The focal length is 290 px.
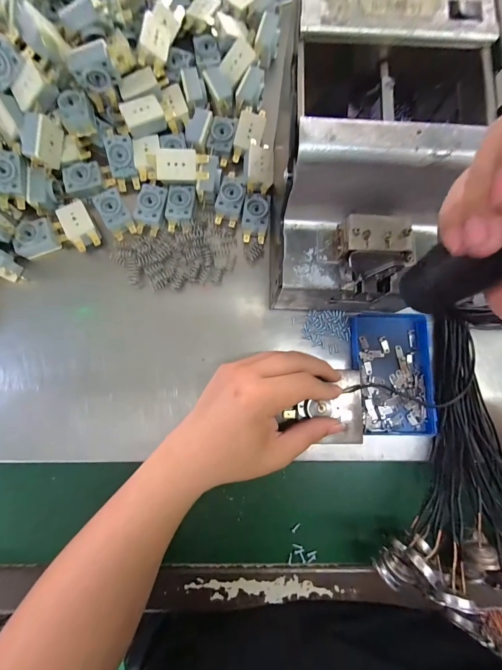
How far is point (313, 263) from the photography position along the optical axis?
0.222m

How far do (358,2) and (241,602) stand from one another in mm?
471

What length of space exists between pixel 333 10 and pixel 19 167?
0.288m

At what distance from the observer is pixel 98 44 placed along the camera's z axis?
0.261m

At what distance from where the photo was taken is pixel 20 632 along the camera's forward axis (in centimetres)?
21.5

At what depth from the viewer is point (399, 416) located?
28.0cm

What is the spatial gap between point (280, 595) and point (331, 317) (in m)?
0.272

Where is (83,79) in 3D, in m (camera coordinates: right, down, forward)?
(-0.154, -0.235, 0.270)

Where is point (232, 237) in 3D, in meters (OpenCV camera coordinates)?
(-0.020, -0.101, 0.307)

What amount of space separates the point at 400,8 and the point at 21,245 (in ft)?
1.143

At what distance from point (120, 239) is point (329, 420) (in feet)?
0.868

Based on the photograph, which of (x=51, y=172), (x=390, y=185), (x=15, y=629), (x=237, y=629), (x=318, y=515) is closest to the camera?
(x=390, y=185)

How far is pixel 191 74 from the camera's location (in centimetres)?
30.5

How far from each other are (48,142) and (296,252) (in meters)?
0.260

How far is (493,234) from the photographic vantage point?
0.353 feet

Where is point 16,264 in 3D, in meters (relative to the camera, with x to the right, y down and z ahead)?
(-0.230, -0.069, 0.288)

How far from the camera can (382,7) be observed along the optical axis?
17.7cm

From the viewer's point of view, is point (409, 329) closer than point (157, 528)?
No

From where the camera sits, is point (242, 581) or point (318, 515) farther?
point (318, 515)

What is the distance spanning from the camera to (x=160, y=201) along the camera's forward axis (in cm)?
29.2

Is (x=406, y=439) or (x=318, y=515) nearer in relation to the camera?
(x=406, y=439)

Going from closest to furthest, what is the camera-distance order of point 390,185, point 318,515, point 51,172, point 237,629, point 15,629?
1. point 390,185
2. point 15,629
3. point 237,629
4. point 51,172
5. point 318,515

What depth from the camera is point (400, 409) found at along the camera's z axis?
0.282m
